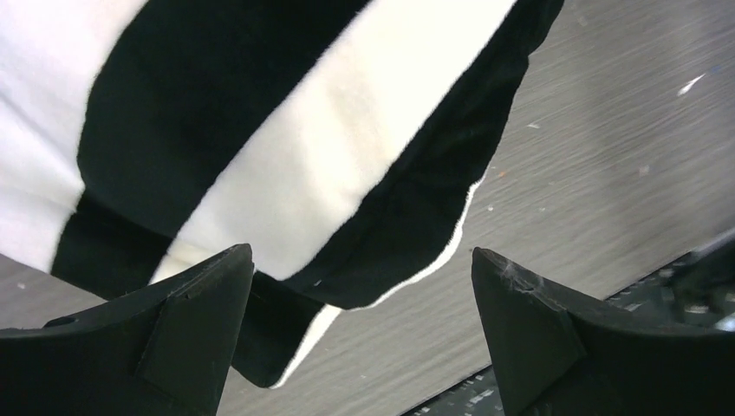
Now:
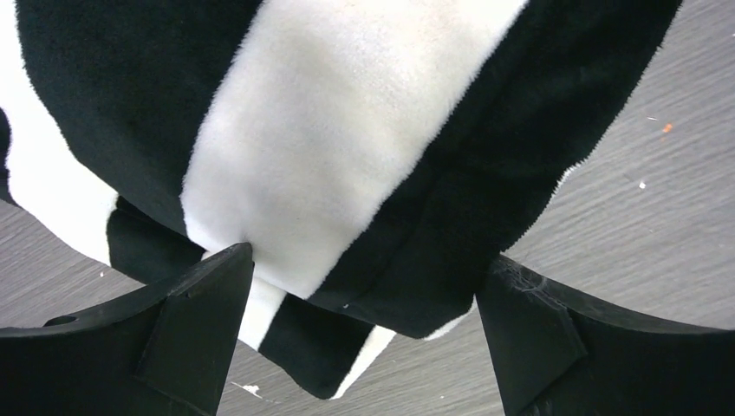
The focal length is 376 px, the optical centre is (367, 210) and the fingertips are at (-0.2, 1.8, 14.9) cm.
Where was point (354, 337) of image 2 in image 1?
[299, 324]
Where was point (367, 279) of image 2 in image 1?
[346, 253]
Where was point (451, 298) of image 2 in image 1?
[403, 262]
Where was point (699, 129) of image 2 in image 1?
[516, 176]
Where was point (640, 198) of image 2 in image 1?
[489, 216]
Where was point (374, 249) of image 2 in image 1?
[355, 230]
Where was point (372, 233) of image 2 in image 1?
[354, 219]
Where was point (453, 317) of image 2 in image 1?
[396, 283]
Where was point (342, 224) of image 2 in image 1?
[328, 215]
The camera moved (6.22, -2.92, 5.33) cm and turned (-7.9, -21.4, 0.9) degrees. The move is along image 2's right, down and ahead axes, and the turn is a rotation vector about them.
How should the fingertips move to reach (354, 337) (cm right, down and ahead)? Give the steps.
In image 1: (299, 324)
Lens distortion: small
Corrected for the turn = (299, 324) rotated by (7.9, 21.4, -0.9) degrees = (443, 269)
Disparity in x = 443 − 354 = 89 px
Pixels from centre = 443 − 367 = 76 px
Depth = (focal length × move right − pixels from centre × move ahead) ÷ disparity = (376 × 6.22 − 76 × 5.33) ÷ 89 = (2338.72 − 405.08) ÷ 89 = 1933.64 ÷ 89 = 21.7 cm
Right of the camera = (x − centre x) × depth ÷ focal length = (354 − 367) × 21.7 ÷ 376 = -0.8 cm
Down from the camera = (y − centre y) × depth ÷ focal length = (337 − 210) × 21.7 ÷ 376 = 7.3 cm
From the fingertips = (right, down, depth) − fingertips = (-0.8, 7.3, 21.7) − (-0.2, 1.8, 14.9) = (-0.6, 5.5, 6.8) cm
If I closed now, would that point be between the fingertips? no
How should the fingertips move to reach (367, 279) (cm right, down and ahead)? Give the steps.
In image 1: (346, 253)
Lens distortion: small
Corrected for the turn = (346, 253) rotated by (7.9, 21.4, -0.9) degrees = (491, 200)
Disparity in x = 491 − 367 = 124 px
Pixels from centre = 491 − 367 = 124 px
Depth = (focal length × move right − pixels from centre × move ahead) ÷ disparity = (376 × 6.22 − 124 × 5.33) ÷ 124 = (2338.72 − 660.92) ÷ 124 = 1677.8 ÷ 124 = 13.5 cm
Right of the camera = (x − centre x) × depth ÷ focal length = (367 − 367) × 13.5 ÷ 376 = 0.0 cm
Down from the camera = (y − centre y) × depth ÷ focal length = (279 − 210) × 13.5 ÷ 376 = 2.5 cm
From the fingertips = (right, down, depth) − fingertips = (0.0, 2.5, 13.5) − (-0.2, 1.8, 14.9) = (0.2, 0.7, -1.4) cm
If I closed now, would that point be between the fingertips? yes
